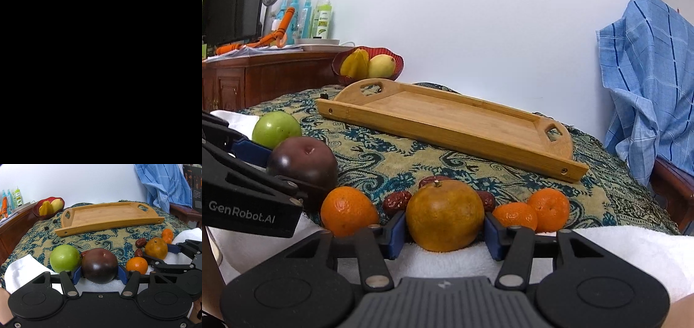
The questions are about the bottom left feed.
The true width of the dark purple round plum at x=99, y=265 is 0.056 m.
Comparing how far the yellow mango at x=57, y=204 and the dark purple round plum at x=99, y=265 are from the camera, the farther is the yellow mango.
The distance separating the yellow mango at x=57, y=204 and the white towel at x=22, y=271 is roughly 0.436 m.
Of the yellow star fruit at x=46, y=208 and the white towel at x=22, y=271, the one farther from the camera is the yellow star fruit.
